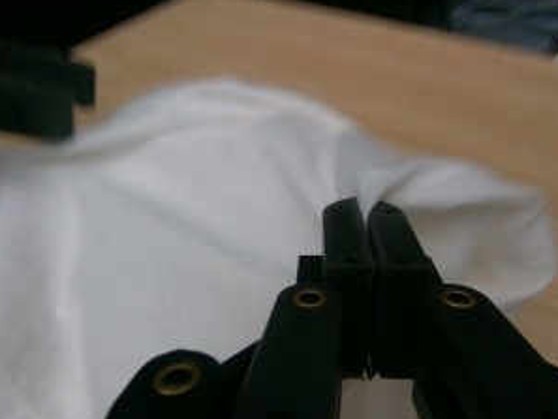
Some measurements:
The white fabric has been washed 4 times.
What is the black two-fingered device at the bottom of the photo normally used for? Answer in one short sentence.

It is used to grasp and hold objects.

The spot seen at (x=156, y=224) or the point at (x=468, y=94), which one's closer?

The spot seen at (x=156, y=224).

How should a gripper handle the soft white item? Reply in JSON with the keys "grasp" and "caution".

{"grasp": "pinch a raised fold or an edge between the fingers", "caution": "lift slowly so it does not slip or snag"}

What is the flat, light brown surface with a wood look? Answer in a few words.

A wooden tabletop

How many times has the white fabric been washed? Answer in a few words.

4 times

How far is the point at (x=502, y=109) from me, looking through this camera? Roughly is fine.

About 13 inches.

